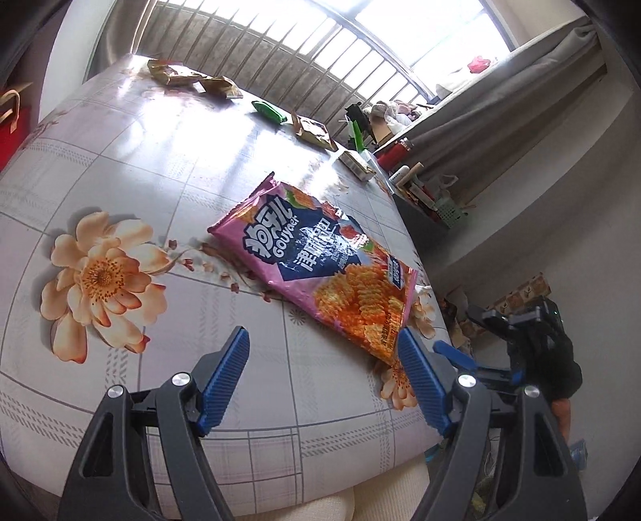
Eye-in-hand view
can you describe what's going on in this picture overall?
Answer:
a gripper with blue-padded fingers is reaching over a table covered in a plaid, floral cloth, with a bright snack packet lying in front of it. a few smaller items sit near the far edge by a barred window, and there's some clutter off to the right along with another black device.
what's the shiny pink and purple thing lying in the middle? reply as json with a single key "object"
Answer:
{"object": "snack packet"}
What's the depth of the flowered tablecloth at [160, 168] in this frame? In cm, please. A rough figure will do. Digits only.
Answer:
18
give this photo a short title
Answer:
gripper facing a snack packet
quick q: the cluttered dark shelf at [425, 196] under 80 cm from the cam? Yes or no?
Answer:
No.
